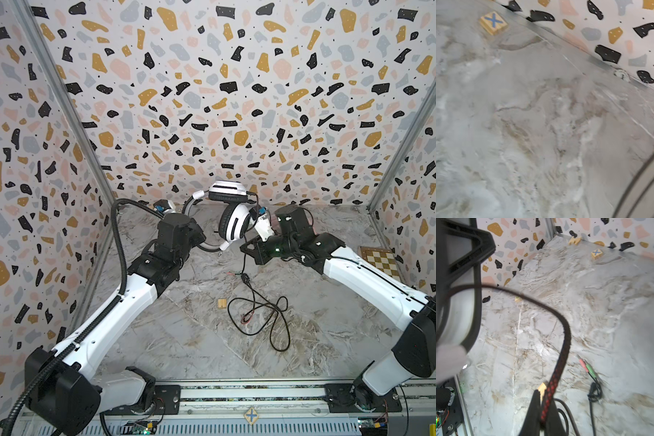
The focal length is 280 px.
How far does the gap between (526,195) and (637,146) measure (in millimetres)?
214

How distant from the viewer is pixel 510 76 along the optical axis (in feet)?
1.51

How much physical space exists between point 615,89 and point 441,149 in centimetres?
30.4

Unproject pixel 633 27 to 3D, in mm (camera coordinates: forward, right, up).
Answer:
(492, 167, 144)

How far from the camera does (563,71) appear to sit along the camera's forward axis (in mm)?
502

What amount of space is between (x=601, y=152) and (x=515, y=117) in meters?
0.14

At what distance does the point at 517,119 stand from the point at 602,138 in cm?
14.2

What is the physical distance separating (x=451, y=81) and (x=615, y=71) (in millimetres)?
309

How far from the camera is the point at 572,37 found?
1.827ft

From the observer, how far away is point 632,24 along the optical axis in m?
0.49

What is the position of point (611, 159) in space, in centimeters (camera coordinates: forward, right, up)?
(45.7, 11.3, -7.9)

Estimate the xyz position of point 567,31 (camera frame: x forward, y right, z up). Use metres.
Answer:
(0.549, 0.048, 0.142)

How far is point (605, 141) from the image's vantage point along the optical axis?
466mm

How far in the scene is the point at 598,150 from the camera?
0.45 meters

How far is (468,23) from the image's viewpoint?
1.567 feet

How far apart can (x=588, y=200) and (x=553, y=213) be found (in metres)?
0.06

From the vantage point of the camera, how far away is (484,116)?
0.42m

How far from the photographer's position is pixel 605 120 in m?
0.49
